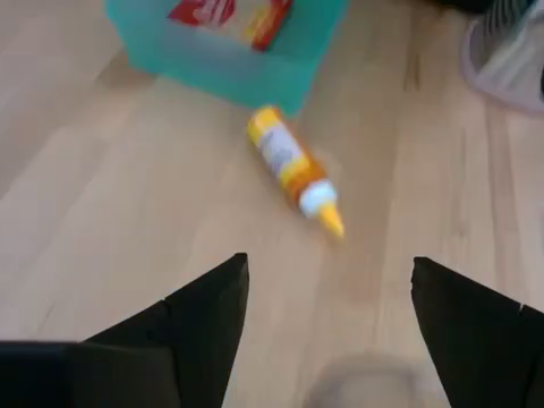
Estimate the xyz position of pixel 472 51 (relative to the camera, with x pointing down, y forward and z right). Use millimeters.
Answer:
(-186, 430, 243)

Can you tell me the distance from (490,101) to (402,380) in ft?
1.091

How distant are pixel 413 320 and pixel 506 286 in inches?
3.64

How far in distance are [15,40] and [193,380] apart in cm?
42.3

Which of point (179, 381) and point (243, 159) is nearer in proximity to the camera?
point (179, 381)

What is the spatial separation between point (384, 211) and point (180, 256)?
0.172 metres

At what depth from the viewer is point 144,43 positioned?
33.8 cm

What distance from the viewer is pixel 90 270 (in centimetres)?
26.0

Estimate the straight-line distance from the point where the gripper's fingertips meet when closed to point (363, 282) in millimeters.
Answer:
180

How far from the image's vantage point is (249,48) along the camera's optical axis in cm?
29.4

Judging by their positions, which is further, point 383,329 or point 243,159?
point 243,159

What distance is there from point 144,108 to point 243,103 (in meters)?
0.089

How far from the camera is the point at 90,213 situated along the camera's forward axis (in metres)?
0.282

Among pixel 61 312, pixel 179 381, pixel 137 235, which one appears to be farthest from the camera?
pixel 137 235

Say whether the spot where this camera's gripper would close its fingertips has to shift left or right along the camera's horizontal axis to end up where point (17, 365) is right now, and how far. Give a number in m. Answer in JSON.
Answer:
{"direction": "left", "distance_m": 0.042}

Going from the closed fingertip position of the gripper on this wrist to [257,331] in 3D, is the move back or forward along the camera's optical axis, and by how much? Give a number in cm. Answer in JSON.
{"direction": "forward", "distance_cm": 14.1}

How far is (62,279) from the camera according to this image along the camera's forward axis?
0.837 ft

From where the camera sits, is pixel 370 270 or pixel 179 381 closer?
pixel 179 381

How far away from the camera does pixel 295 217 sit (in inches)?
11.78

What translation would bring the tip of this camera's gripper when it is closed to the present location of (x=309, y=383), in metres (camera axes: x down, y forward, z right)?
(0.097, 0.127, 0.008)

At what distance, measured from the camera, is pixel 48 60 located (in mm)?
358

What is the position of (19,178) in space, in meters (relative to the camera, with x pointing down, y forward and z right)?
(-0.019, 0.291, -0.192)

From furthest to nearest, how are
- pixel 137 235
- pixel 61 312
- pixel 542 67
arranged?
pixel 542 67
pixel 137 235
pixel 61 312

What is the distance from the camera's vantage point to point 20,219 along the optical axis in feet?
0.899

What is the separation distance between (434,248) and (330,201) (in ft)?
0.333

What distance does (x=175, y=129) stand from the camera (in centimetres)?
33.2

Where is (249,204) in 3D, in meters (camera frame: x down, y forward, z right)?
(0.000, 0.301, -0.017)
